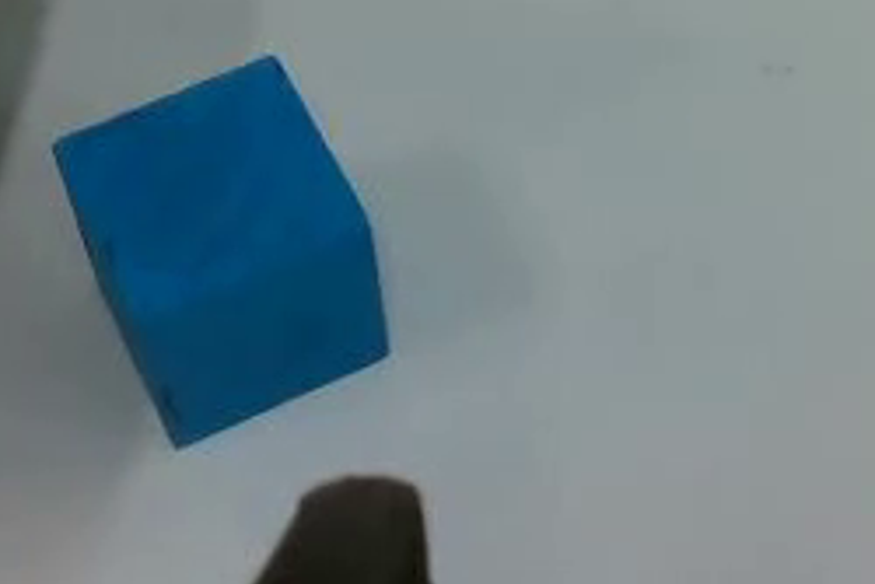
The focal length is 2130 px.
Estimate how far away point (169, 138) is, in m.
0.425
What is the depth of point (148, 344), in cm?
40.5
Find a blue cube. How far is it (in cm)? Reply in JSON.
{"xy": [225, 229], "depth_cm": 41.0}
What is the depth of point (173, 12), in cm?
51.2
